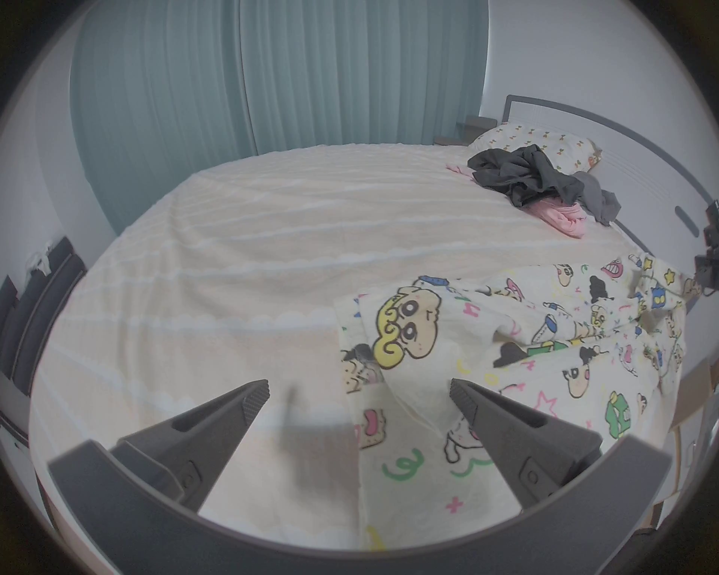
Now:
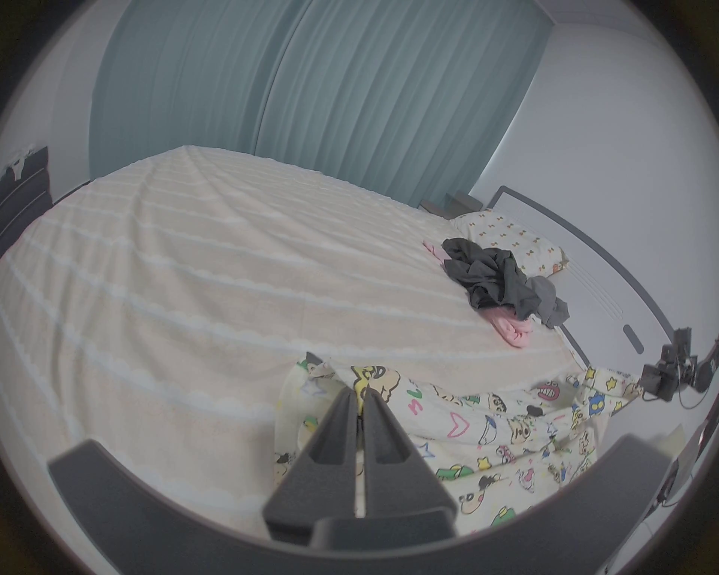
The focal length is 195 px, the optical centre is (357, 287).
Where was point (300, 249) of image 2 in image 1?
[327, 196]
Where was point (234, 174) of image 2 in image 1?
[247, 172]
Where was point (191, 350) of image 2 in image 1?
[247, 287]
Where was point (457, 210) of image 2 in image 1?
[473, 134]
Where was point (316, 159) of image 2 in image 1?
[315, 137]
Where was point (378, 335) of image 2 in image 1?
[423, 237]
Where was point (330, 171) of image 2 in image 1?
[333, 141]
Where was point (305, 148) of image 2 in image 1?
[302, 132]
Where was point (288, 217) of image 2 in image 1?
[308, 180]
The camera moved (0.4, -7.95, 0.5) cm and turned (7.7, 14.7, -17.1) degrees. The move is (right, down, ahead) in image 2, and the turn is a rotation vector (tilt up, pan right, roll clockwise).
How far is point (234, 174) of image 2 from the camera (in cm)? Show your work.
Match in image 1: (247, 172)
Lens distortion: too large to triangulate
Estimated depth ≈ 53.8 cm
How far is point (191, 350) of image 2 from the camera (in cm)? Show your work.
Match in image 1: (247, 287)
Lens distortion: too large to triangulate
Estimated depth ≈ 14.8 cm
